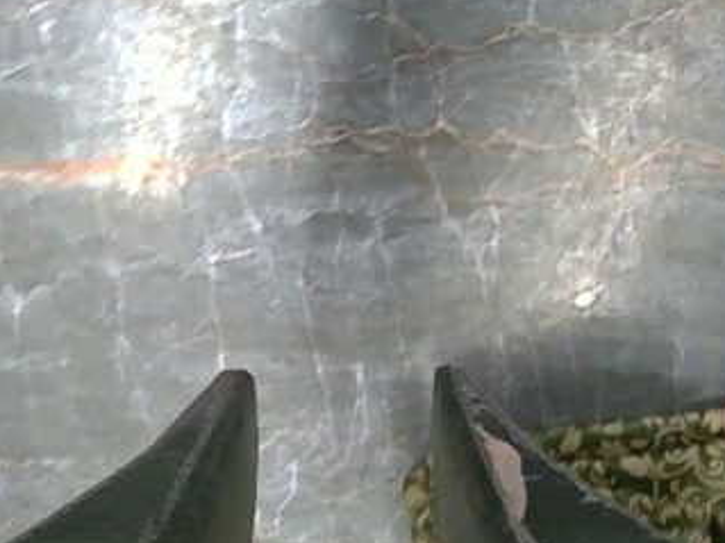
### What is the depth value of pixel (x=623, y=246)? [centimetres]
~18.0 cm

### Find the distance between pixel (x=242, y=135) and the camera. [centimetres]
~17.3 cm

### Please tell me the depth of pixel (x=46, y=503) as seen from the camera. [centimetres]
~20.8 cm

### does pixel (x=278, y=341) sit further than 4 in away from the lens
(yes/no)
yes

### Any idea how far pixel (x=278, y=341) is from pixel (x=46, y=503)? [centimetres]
~6.5 cm

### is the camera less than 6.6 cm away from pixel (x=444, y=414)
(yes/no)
no

